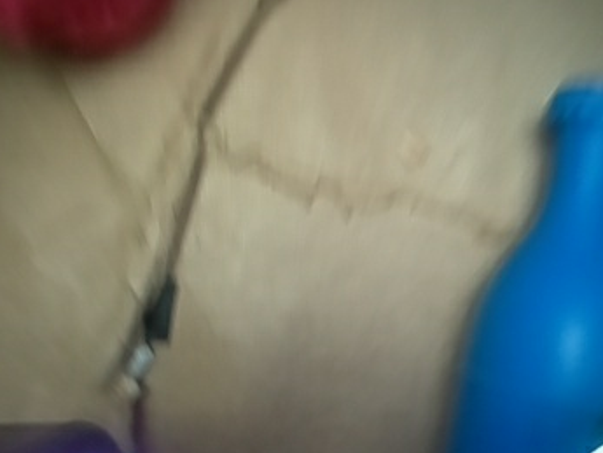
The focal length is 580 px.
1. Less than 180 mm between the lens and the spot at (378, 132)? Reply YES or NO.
YES.
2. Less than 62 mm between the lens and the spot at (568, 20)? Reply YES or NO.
NO.
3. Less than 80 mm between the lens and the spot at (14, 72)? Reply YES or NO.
NO.
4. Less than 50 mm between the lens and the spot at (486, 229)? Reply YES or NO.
NO.
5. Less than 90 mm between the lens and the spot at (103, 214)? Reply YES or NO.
NO.
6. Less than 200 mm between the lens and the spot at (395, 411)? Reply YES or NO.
YES.
